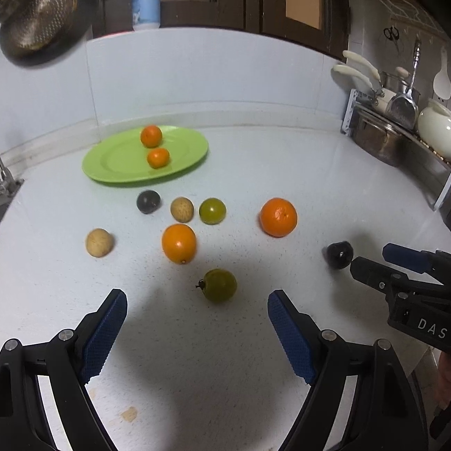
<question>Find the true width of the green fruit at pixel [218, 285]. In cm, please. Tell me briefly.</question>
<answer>I'd estimate 2.7 centimetres.</answer>
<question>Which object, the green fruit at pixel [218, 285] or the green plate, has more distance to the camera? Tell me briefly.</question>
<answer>It would be the green plate.</answer>
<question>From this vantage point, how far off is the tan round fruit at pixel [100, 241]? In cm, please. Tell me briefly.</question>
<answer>Estimated at 19.0 centimetres.</answer>
